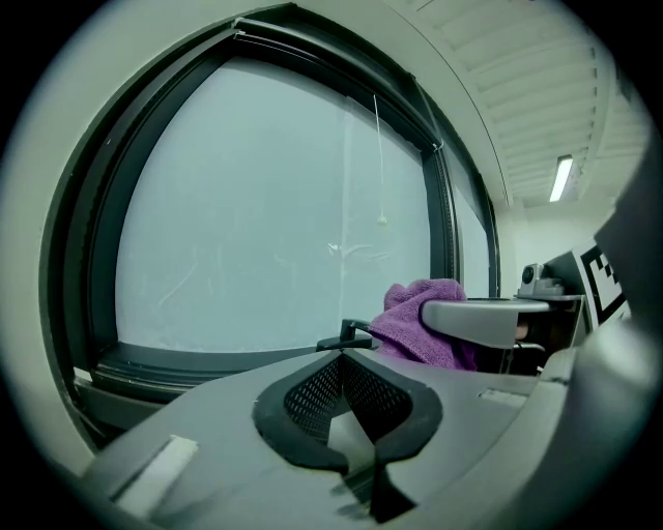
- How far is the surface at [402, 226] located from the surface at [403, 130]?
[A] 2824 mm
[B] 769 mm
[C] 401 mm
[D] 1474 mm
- C
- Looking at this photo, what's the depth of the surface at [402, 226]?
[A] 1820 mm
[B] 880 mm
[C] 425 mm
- C
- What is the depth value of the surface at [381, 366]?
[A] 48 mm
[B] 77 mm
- B
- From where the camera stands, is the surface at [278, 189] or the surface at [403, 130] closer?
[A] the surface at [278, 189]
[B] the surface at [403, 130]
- A
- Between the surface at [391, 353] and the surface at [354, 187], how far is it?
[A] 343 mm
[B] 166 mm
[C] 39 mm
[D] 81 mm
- A
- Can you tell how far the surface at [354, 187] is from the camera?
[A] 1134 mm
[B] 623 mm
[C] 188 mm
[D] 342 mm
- D
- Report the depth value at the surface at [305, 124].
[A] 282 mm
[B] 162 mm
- A
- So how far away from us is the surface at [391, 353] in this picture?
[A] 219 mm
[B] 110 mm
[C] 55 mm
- B
